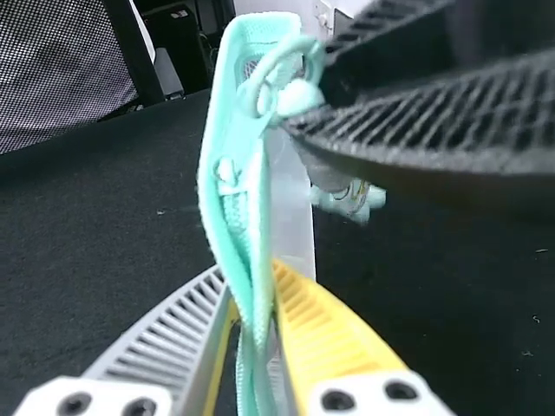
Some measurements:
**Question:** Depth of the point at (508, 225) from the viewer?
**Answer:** about 315 millimeters

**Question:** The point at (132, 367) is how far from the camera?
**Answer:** about 87 millimeters

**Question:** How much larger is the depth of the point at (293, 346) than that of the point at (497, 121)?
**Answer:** about 27 millimeters

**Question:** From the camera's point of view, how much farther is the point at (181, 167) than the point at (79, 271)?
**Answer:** about 64 millimeters

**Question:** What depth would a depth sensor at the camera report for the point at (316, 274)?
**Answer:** about 309 millimeters

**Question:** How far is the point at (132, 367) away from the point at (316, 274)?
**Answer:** about 233 millimeters

